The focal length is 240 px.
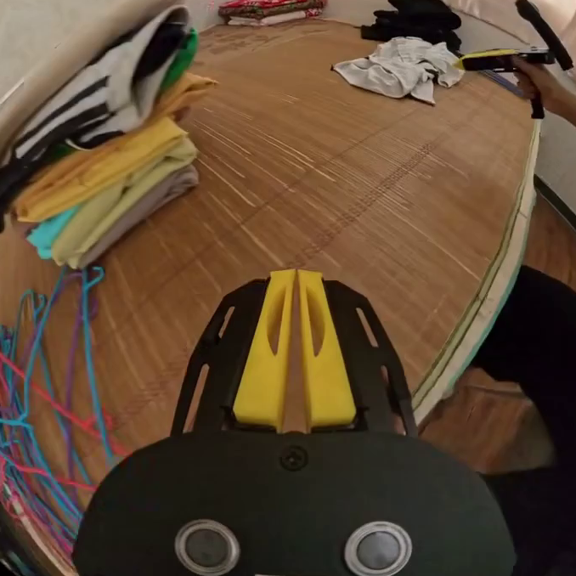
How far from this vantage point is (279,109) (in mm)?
405

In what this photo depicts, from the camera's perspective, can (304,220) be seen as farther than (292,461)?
Yes

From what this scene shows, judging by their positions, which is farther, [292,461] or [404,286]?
[404,286]

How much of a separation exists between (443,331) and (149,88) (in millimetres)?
372

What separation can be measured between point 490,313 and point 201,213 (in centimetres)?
38.4

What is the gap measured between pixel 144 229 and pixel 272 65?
0.645 m

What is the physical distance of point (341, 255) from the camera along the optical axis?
0.852 feet

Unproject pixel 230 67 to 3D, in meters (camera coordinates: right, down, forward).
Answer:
(-0.198, -0.702, 0.557)

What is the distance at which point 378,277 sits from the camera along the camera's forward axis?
24.4 centimetres

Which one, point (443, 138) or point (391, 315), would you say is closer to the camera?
point (391, 315)

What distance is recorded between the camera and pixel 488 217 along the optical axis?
10.25 inches

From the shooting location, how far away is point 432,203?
27.7 centimetres

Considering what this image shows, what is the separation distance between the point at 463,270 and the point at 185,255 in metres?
0.339

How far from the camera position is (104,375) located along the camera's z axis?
23.4 cm

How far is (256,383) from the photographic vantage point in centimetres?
7.2

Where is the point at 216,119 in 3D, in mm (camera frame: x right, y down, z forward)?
(-154, -345, 408)

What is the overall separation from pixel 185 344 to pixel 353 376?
216 millimetres

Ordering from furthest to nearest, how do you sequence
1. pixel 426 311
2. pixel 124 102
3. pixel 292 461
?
pixel 426 311
pixel 124 102
pixel 292 461

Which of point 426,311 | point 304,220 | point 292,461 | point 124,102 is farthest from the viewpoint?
point 304,220

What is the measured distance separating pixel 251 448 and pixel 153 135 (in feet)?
1.050

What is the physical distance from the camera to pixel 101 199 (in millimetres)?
242

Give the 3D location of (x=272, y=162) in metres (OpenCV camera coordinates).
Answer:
(-0.026, -0.190, 0.333)

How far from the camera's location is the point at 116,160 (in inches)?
8.54
